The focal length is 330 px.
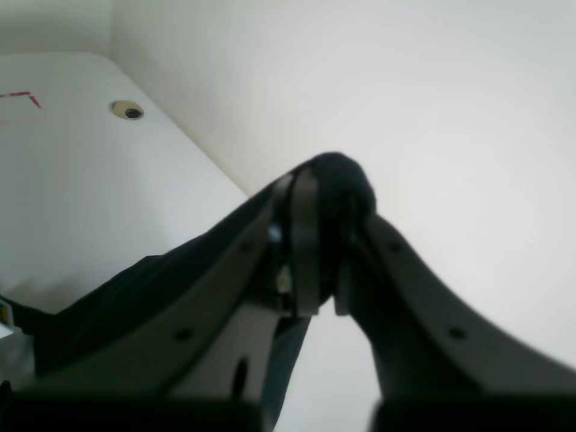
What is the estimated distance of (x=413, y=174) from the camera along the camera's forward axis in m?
0.591

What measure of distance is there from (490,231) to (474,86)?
24.5 cm

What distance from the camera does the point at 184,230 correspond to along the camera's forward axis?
0.654 m

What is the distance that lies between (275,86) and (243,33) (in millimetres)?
131

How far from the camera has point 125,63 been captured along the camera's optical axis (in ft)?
3.253

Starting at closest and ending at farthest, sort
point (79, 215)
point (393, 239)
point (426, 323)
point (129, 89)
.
point (426, 323), point (393, 239), point (79, 215), point (129, 89)

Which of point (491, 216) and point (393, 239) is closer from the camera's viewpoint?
point (393, 239)

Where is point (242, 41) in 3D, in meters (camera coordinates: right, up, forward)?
(-0.095, 0.378, 0.727)

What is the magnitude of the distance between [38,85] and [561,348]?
1.158 m

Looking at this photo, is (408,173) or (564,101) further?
(408,173)

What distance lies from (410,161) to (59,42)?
95.2cm

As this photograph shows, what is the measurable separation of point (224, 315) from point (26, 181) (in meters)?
0.687

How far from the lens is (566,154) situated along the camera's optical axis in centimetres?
44.4

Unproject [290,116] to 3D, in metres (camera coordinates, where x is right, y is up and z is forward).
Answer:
(0.008, 0.214, 0.714)

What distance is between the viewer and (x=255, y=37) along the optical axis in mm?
704

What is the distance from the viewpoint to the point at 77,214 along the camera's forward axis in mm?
594

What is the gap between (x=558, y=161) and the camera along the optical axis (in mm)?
452

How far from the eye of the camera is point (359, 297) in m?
0.092

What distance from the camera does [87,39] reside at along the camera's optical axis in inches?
37.68

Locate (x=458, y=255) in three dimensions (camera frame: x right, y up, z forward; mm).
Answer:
(322, -75, 587)

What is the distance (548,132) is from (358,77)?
32.4cm

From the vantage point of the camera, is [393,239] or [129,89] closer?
[393,239]

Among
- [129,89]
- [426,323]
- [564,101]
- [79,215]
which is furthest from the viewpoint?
[129,89]
